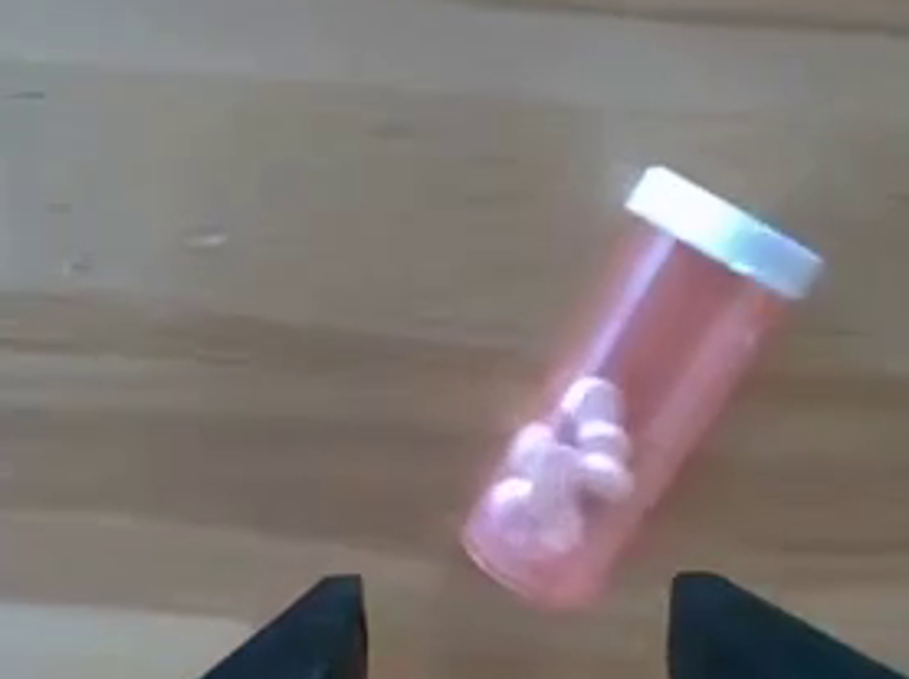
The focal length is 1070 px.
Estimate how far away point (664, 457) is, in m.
0.178
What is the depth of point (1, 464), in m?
0.178
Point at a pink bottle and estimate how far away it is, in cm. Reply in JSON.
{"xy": [628, 391], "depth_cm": 17.5}
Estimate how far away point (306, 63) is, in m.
0.161
